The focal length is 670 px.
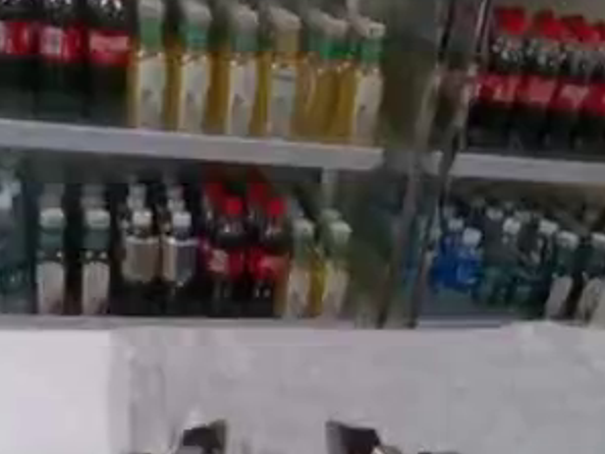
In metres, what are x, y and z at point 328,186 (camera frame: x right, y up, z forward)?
(0.050, 0.081, 1.407)

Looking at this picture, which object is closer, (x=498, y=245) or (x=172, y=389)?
(x=172, y=389)

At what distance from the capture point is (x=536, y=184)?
1.55 metres

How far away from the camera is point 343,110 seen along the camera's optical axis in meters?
1.16

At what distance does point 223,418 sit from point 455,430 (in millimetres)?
114

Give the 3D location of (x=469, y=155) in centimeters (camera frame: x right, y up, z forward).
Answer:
(28.9, 12.2, 122.3)

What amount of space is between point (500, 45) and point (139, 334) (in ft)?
3.39

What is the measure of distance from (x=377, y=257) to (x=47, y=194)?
59.1 centimetres

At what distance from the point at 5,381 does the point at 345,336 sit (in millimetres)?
191

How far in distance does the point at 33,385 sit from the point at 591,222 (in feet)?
4.61

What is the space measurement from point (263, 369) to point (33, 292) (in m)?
0.87

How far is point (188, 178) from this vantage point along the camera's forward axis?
4.276 ft

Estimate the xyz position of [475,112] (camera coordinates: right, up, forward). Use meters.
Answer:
(0.306, 0.202, 1.257)

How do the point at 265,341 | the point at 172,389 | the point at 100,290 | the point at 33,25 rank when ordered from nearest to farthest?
the point at 172,389 < the point at 265,341 < the point at 33,25 < the point at 100,290

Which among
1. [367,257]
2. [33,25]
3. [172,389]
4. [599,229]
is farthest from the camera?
[599,229]

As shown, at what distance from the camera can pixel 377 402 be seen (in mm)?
342

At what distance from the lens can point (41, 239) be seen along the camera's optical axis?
1074mm

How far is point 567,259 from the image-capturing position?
4.526 feet

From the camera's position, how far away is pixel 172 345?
0.36 metres

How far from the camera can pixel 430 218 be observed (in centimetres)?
115.3

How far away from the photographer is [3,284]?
1077 millimetres

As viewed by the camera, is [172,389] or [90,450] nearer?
[90,450]

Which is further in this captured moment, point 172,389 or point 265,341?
point 265,341
